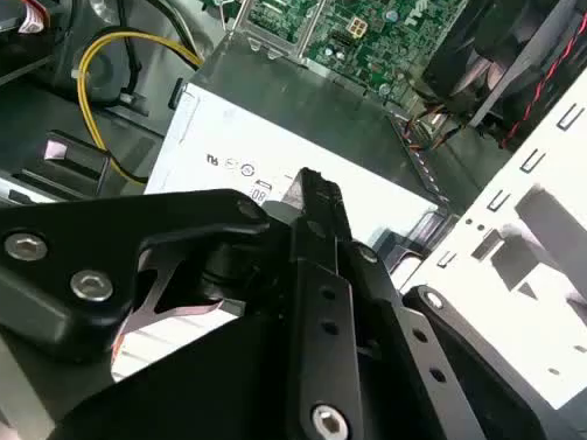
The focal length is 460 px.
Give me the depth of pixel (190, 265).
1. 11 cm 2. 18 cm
1.

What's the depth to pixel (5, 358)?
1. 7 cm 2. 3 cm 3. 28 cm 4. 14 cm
1.

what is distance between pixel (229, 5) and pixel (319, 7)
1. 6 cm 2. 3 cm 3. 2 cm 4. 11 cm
1.

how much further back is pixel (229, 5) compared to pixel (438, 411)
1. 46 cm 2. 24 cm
2.

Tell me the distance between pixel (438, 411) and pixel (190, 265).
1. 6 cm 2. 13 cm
1.

